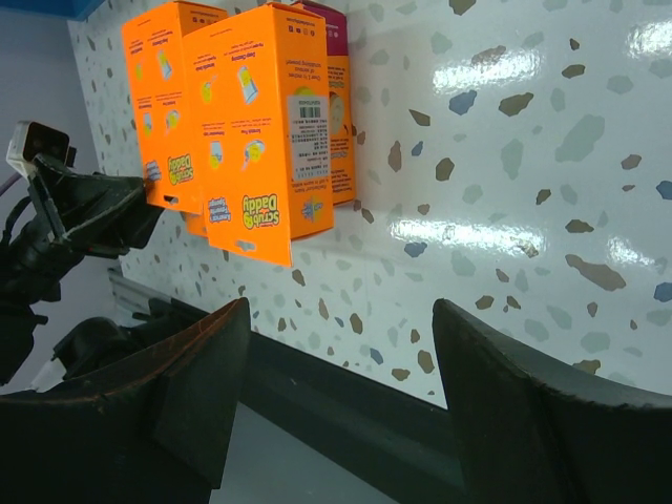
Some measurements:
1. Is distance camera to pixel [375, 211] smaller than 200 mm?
No
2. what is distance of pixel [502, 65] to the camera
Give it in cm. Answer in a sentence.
Pixel [502, 65] has a depth from the camera of 22.8 cm.
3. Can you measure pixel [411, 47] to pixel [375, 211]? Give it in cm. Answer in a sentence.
The distance from pixel [411, 47] to pixel [375, 211] is 11.4 cm.
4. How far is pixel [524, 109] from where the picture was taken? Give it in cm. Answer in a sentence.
Pixel [524, 109] sits 22.6 cm from the camera.
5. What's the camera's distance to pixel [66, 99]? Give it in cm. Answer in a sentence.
The depth of pixel [66, 99] is 69.6 cm.
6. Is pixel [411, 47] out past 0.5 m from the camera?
No
